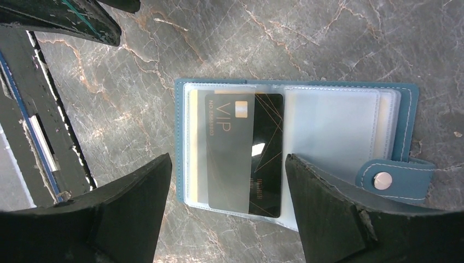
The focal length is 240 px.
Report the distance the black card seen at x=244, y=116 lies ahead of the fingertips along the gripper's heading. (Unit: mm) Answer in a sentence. The axial distance from the jaws to the black card is 26mm.
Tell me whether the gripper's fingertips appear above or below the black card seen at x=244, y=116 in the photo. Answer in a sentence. In the photo, the gripper's fingertips are below the black card seen at x=244, y=116.
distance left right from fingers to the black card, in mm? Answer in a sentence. To be in line with the black card, the fingertips should slide 11mm to the right.
